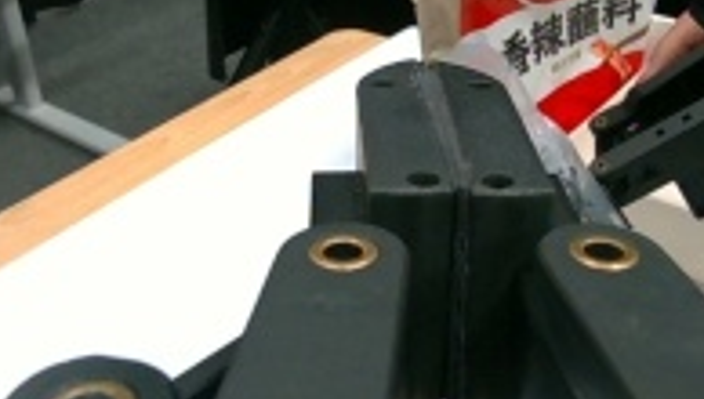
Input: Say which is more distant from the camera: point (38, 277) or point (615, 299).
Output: point (38, 277)
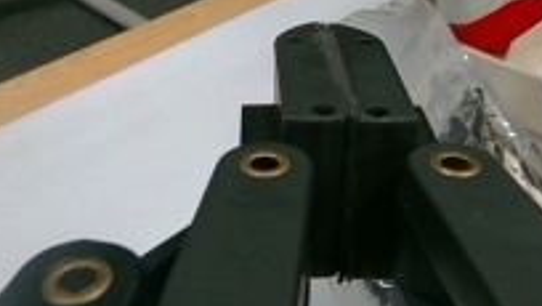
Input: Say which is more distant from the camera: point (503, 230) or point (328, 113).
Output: point (328, 113)
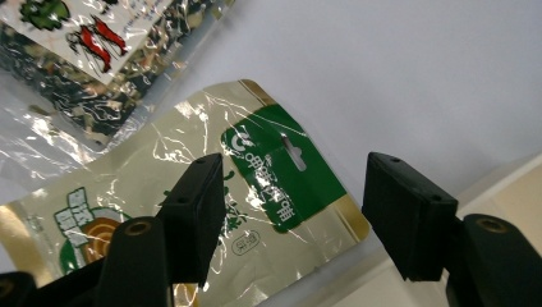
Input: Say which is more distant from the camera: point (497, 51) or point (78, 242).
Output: point (497, 51)
